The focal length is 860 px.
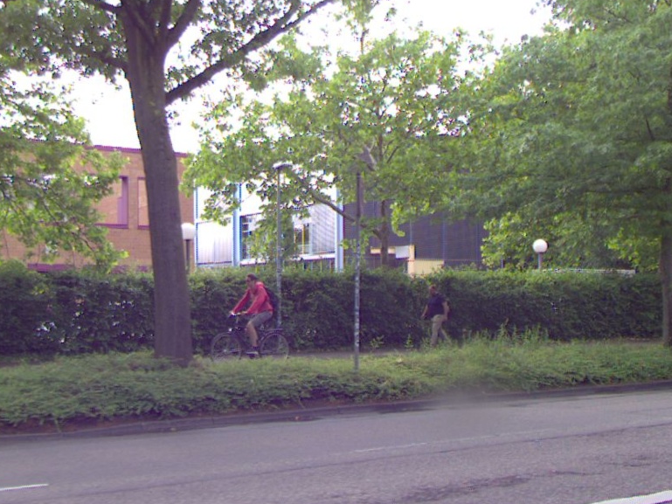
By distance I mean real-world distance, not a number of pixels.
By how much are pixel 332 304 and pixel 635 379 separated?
29.7 ft

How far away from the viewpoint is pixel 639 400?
11.9 meters

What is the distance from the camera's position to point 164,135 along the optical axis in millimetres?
12281

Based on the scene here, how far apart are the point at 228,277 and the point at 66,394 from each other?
1156 centimetres

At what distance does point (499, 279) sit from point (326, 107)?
321 inches

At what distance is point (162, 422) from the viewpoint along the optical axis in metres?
10.5

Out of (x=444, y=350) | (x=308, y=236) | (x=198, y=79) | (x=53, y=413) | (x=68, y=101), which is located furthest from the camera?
(x=308, y=236)

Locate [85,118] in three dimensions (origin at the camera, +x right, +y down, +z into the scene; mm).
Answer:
(-6740, -3458, 22552)

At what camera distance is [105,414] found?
10095 millimetres

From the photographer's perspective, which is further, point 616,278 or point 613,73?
point 616,278

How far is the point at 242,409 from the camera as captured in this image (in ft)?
36.8

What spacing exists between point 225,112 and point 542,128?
10662 millimetres

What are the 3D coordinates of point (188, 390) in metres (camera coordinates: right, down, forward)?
(-1.94, 1.74, 11.10)

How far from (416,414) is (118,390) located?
3684 mm

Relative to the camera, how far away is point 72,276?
1926cm

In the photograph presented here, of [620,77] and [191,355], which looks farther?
[620,77]

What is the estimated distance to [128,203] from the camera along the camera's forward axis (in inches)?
1406

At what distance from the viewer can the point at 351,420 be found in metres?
9.86

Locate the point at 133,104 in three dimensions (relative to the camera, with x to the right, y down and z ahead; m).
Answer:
(-3.02, -2.11, 12.59)

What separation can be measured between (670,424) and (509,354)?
563cm

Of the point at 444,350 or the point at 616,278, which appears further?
the point at 616,278

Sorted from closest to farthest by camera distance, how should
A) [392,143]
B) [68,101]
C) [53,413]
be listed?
1. [53,413]
2. [68,101]
3. [392,143]

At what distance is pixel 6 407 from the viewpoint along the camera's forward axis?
31.2 feet
